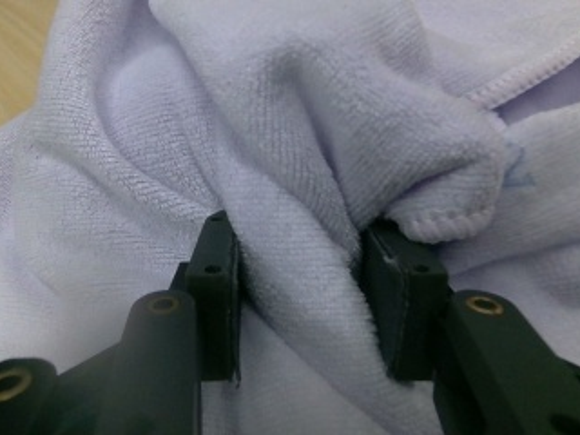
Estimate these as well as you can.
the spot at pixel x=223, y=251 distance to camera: 8.3 cm
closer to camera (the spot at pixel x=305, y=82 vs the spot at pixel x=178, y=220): The spot at pixel x=305, y=82
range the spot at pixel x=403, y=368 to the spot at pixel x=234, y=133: 6.3 cm
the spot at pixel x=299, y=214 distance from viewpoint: 9.0 cm
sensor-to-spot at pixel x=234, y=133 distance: 9.4 cm
